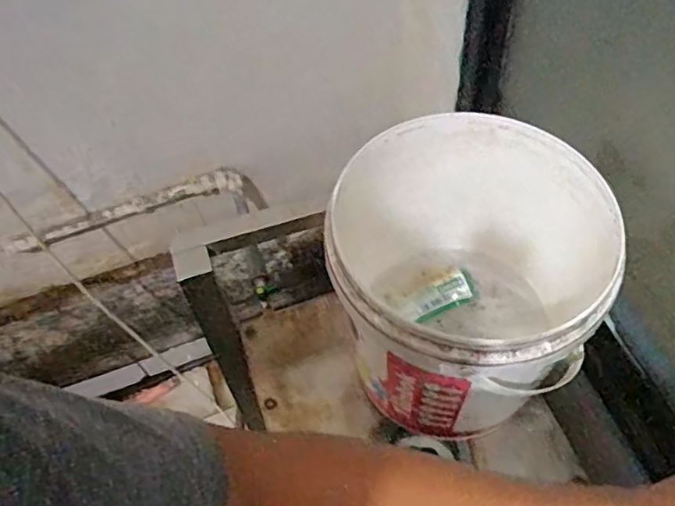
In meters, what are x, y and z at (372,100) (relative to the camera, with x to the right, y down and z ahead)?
(0.072, -0.302, 1.178)

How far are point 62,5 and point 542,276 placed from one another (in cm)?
72.7

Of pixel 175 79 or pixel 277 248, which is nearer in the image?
pixel 175 79

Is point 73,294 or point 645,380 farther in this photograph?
point 73,294

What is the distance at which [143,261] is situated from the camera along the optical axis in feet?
4.20

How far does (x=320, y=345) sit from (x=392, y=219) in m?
0.22

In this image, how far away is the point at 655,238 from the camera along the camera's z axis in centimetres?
60.4

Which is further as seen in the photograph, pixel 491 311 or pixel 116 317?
pixel 116 317

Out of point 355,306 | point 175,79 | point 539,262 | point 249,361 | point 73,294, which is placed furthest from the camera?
point 73,294

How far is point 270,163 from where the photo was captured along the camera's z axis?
122.0 centimetres

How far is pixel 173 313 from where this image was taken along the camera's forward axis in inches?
53.72

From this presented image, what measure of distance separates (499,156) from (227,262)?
75.8 centimetres

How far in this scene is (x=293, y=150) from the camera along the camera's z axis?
47.82 inches

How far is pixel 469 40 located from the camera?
895mm

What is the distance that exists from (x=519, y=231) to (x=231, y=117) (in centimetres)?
61.9

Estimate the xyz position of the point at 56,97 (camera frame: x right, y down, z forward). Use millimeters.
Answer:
(-417, -236, 961)

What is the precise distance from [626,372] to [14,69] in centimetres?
91.0

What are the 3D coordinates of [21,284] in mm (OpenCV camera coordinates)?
(-579, 57, 1199)

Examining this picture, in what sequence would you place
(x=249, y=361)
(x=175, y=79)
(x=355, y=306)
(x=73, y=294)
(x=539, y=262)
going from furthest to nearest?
(x=73, y=294), (x=175, y=79), (x=249, y=361), (x=539, y=262), (x=355, y=306)

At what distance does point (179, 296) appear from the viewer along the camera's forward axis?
4.335ft

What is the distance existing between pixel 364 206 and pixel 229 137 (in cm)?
45.1

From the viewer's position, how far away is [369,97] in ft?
3.84

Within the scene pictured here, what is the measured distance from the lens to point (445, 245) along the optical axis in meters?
0.87
